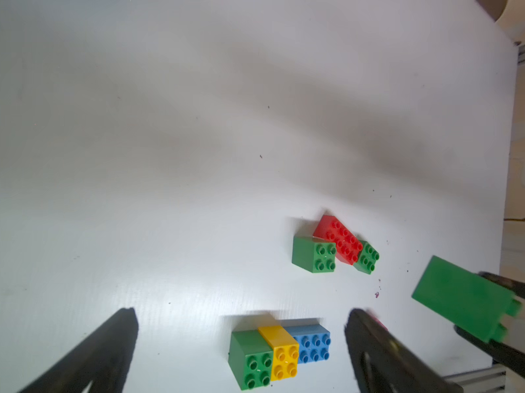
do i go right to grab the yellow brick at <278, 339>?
Yes.
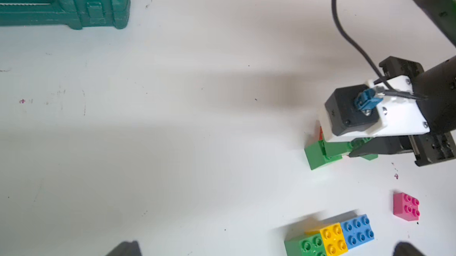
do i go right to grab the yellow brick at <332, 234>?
Yes.
